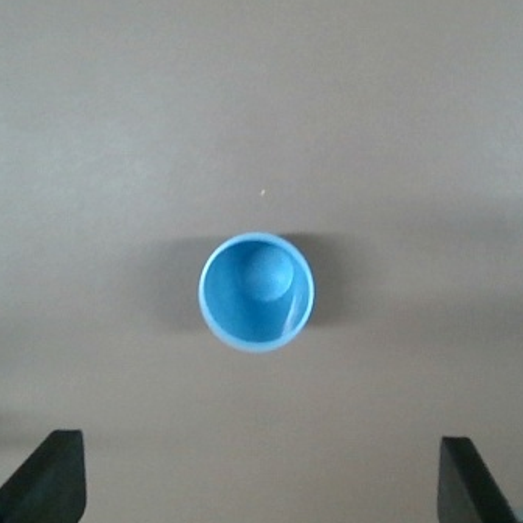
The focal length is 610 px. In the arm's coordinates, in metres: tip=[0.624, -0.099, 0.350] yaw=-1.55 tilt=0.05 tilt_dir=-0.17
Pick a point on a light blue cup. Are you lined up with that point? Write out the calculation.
Light blue cup: at (256, 282)
Spot straight below the gripper: (285, 300)
Offset right in the picture ≈ -0.025 m
Offset up in the picture ≈ 0.014 m
Picture right, in the arm's axes = (cos(yaw), sin(yaw)) = (cos(-1.55), sin(-1.55)) = (0.021, -1.000)
Picture up, in the arm's axes = (-sin(yaw), cos(yaw)) = (1.000, 0.021)
Move = offset right × picture right + offset up × picture up = -0.025 × (0.021, -1.000) + 0.014 × (1.000, 0.021) = (0.013, 0.025) m
Goal = tip + move = (0.624, -0.099) + (0.013, 0.025) = (0.637, -0.074) m
Distance to move = √(0.013² + 0.025²) = 0.028 m
Lined up (within 0.02 m)? 0.028 ≥ 0.02, so no
